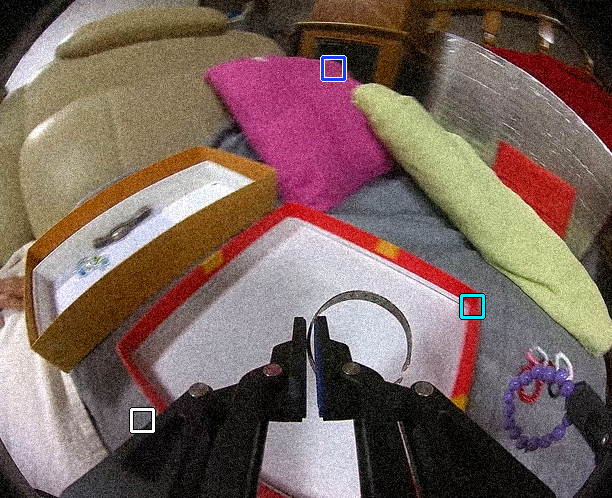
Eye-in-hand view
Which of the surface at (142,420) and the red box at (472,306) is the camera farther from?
The red box at (472,306)

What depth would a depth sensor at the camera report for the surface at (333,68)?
0.413 m

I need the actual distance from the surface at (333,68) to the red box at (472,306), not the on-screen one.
0.562 m

